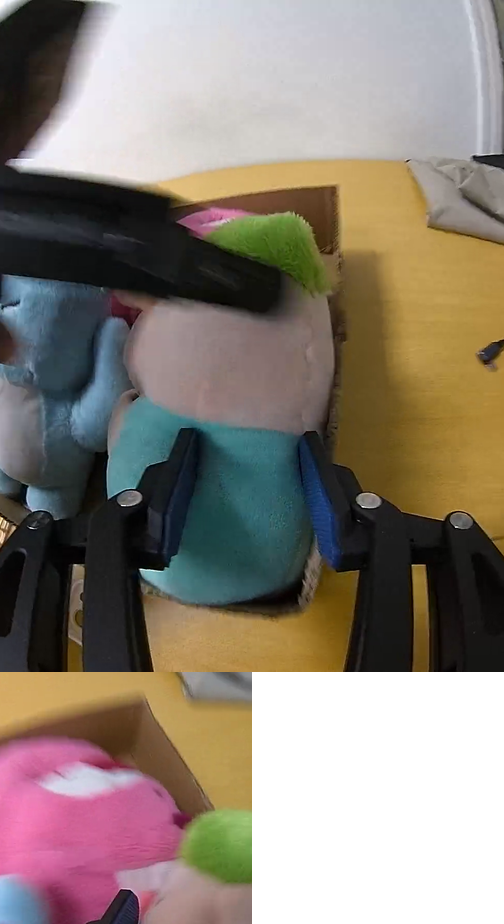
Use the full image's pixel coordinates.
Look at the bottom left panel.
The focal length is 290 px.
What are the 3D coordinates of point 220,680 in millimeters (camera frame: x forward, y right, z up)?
(446, 151, 208)

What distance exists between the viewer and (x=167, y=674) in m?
0.495

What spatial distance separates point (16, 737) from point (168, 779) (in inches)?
5.90

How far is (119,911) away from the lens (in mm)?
98

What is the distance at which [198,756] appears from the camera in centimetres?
36.0

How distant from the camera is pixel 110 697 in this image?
1.417 feet

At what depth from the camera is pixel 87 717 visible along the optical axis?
0.272 m

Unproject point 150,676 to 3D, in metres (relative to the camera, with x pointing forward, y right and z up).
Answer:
(0.484, 0.033, 0.219)

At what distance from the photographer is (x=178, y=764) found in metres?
0.234

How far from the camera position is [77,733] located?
28.1cm

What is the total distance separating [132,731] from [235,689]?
258 mm

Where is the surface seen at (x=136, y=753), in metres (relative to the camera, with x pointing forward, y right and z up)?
(0.313, 0.010, 0.049)

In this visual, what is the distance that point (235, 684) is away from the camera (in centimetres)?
45.3

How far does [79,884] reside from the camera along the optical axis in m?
0.147
